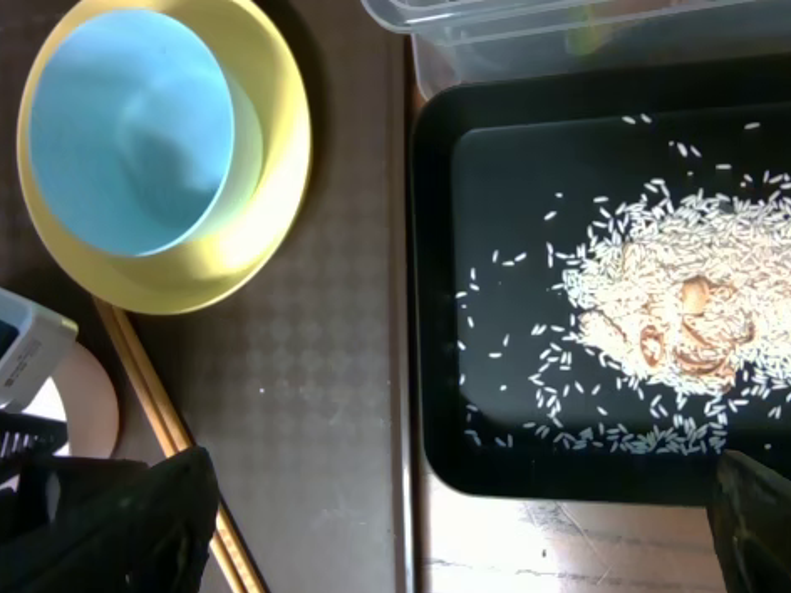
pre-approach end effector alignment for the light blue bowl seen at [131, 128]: 18.9 centimeters to the left, 3.2 centimeters up
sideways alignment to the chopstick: 13.5 centimeters to the left
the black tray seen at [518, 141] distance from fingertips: 21.5 centimeters
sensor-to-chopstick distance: 31.9 centimeters
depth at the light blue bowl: 31.2 centimeters
